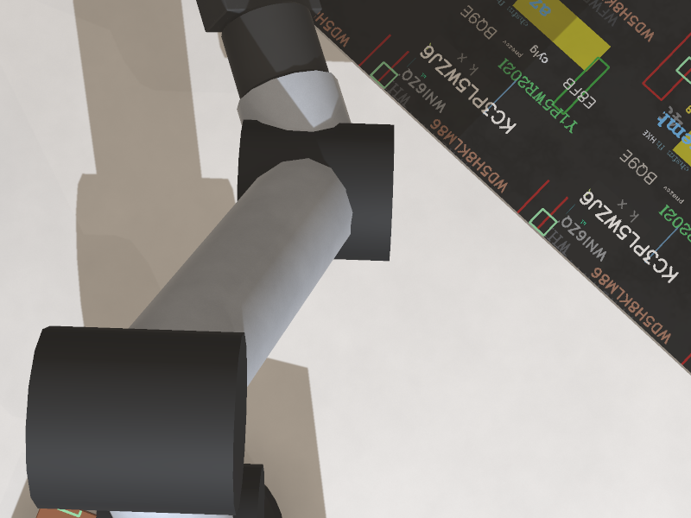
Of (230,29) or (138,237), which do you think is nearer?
(230,29)

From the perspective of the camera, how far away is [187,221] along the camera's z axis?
124.1 cm

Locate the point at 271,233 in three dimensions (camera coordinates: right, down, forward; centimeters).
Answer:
(-4.2, -1.5, 94.2)

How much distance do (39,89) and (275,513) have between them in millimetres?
375

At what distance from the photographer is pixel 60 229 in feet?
4.069

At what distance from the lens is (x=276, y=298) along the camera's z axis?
907 mm

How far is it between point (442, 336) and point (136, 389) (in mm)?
481

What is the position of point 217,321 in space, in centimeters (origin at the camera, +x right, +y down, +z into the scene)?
(-6.6, 3.2, 85.0)

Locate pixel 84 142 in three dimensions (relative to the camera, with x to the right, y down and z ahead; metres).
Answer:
(-0.199, -0.089, 1.253)

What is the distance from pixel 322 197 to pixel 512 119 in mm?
1102

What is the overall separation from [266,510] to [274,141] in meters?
0.282

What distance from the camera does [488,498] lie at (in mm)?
1202

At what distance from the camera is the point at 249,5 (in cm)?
108.4

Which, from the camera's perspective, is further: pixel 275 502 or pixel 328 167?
pixel 275 502

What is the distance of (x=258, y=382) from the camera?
121.8cm

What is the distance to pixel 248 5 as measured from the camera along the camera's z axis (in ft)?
3.554

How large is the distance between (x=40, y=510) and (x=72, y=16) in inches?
15.05

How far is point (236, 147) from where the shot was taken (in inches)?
49.31

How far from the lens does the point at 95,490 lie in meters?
0.786

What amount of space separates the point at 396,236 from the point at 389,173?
21.0 centimetres
